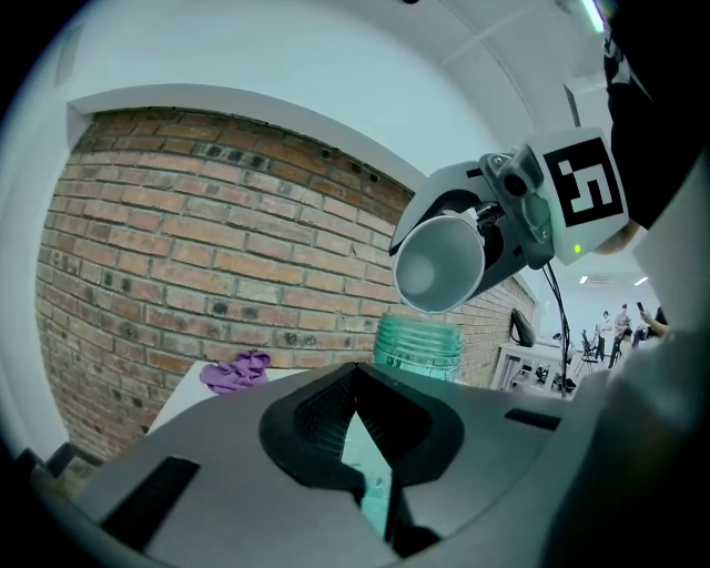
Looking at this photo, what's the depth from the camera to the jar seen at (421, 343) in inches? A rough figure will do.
4
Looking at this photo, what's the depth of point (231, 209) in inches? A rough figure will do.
14
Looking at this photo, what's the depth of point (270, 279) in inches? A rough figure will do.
16
